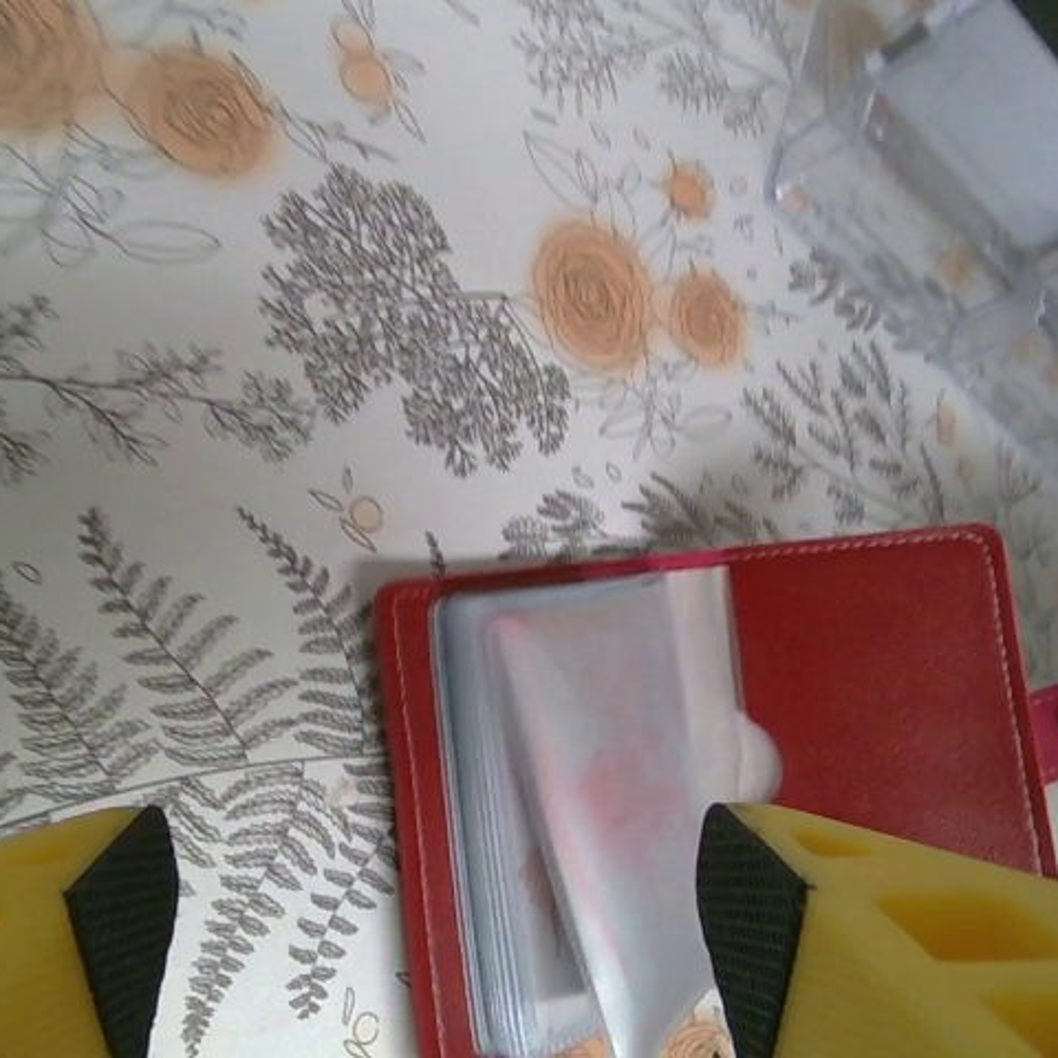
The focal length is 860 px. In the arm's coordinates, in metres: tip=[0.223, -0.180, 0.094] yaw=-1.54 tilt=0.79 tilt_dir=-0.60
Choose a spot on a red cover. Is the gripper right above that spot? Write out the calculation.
Red cover: at (876, 640)
Where the gripper would land: (212, 772)
Error right in the image ~ 0.150 m
Error up in the image ~ 0.024 m
Image right, in the arm's axes = (cos(yaw), sin(yaw)) = (cos(-1.54), sin(-1.54)) = (0.031, -1.000)
Image up, in the arm's axes = (-sin(yaw), cos(yaw)) = (1.000, 0.031)
Move = error right * image right + error up * image up = 0.150 * (0.031, -1.000) + 0.024 * (1.000, 0.031) = (0.029, -0.149) m
New position = tip + move = (0.223, -0.180) + (0.029, -0.149) = (0.252, -0.329) m
Distance to move = sqrt(0.029**2 + (-0.149)**2) = 0.152 m
Lined up (within 0.02 m)? 0.152 >= 0.02, so no
